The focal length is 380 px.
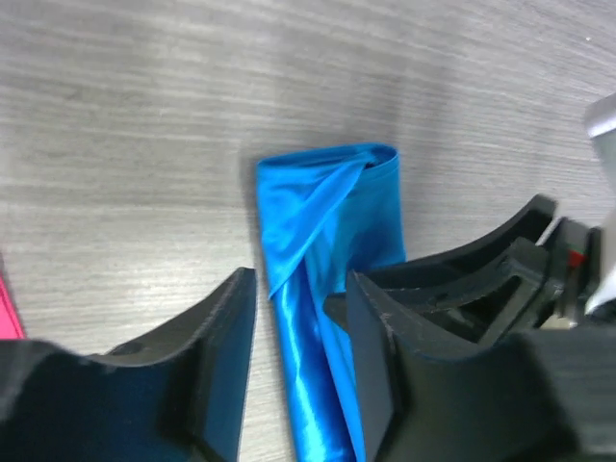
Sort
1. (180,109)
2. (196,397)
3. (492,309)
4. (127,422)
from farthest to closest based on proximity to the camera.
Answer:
(180,109), (492,309), (196,397), (127,422)

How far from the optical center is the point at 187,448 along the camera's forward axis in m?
0.072

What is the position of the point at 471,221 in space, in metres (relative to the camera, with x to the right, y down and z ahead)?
(0.124, -0.009, 0.287)

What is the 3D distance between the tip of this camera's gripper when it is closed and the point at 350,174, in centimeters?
8.1

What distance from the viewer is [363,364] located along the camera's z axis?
0.112 metres

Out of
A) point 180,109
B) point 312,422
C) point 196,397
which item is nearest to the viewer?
point 196,397

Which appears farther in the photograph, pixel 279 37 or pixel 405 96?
pixel 405 96

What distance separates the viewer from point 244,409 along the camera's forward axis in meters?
0.250

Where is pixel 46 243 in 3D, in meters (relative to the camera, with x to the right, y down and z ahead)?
(-0.122, 0.005, 0.173)

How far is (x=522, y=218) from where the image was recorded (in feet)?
0.557

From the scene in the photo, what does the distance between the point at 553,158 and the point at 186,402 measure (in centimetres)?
34.0

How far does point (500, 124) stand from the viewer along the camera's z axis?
0.887 ft

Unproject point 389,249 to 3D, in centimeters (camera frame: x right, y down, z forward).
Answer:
(5.1, 1.1, 24.2)

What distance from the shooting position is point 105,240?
18.4cm

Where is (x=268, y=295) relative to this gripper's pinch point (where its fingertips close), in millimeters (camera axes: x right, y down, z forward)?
(-22, 20, 82)

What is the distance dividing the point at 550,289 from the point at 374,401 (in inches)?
2.92

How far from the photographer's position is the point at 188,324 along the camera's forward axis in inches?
3.57

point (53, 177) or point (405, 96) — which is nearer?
point (53, 177)

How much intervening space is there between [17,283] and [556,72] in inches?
14.42

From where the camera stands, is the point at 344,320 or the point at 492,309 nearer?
the point at 492,309

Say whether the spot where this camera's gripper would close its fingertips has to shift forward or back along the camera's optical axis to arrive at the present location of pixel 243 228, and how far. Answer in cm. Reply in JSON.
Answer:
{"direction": "forward", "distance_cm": 6.2}

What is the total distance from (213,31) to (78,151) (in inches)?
3.27

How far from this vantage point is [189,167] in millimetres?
190

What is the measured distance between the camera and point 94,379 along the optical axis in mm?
43

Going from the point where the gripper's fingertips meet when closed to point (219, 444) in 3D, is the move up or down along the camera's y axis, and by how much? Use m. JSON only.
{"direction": "down", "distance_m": 0.033}

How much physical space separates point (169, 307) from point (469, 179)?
0.719ft

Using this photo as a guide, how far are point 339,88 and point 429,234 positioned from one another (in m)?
0.125
